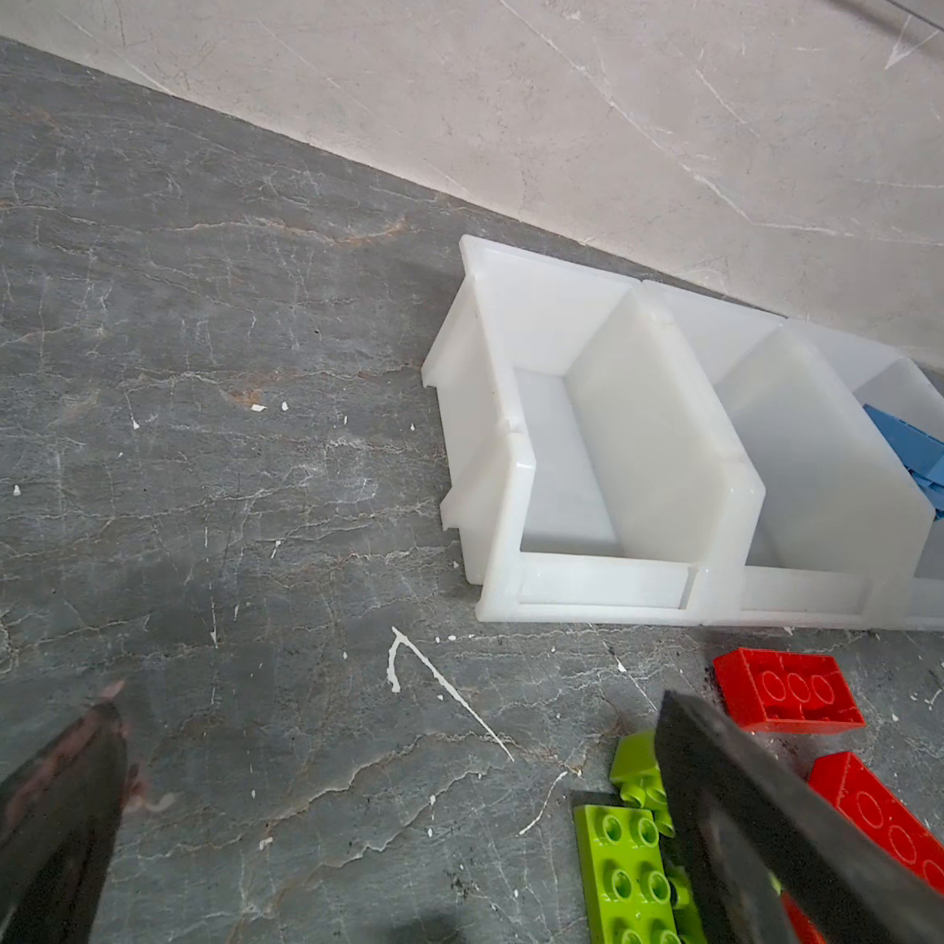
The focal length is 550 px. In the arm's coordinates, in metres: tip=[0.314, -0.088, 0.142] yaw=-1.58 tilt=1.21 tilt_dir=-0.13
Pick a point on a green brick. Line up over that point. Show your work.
Green brick: pixel (625, 880)
Spot straight below the gripper: (280, 851)
Error right in the image: about 0.127 m
Error up in the image: about -0.008 m
Image right, in the arm's axes = (cos(yaw), sin(yaw)) = (cos(-1.58), sin(-1.58)) = (-0.009, -1.000)
Image up, in the arm's axes = (-sin(yaw), cos(yaw)) = (1.000, -0.009)
Move = error right * image right + error up * image up = 0.127 * (-0.009, -1.000) + (-0.008) * (1.000, -0.009) = (-0.009, -0.127) m
New position = tip + move = (0.314, -0.088) + (-0.009, -0.127) = (0.305, -0.215) m
Length of the move = sqrt((-0.009)^2 + (-0.127)^2) = 0.127 m
Lined up already (within 0.02 m)? 0.127 >= 0.02, so no
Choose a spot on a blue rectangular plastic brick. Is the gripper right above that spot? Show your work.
Blue rectangular plastic brick: pixel (929, 457)
Spot straight below the gripper: (280, 851)
Error right in the image: about 0.346 m
Error up in the image: about 0.174 m
Image right, in the arm's axes = (cos(yaw), sin(yaw)) = (cos(-1.58), sin(-1.58)) = (-0.009, -1.000)
Image up, in the arm's axes = (-sin(yaw), cos(yaw)) = (1.000, -0.009)
Move = error right * image right + error up * image up = 0.346 * (-0.009, -1.000) + 0.174 * (1.000, -0.009) = (0.171, -0.348) m
New position = tip + move = (0.314, -0.088) + (0.171, -0.348) = (0.485, -0.436) m
Length of the move = sqrt(0.171^2 + (-0.348)^2) = 0.388 m
Lined up (within 0.02 m)? 0.388 >= 0.02, so no
